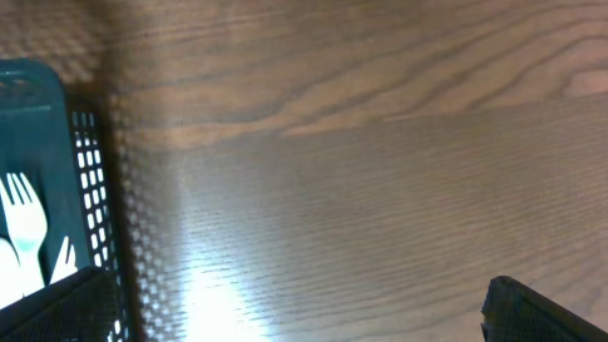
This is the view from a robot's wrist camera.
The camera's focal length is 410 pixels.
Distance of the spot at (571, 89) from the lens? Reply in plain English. Approximately 0.315 m.
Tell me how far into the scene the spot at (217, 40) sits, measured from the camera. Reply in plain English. The spot at (217, 40) sits about 0.287 m away.
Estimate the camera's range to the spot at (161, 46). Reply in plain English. The depth is 0.284 m.
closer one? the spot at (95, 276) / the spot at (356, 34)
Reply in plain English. The spot at (95, 276) is the nearer one.
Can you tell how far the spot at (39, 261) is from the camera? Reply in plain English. Roughly 0.283 m.
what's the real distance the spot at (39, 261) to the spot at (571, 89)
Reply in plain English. About 0.415 m apart.
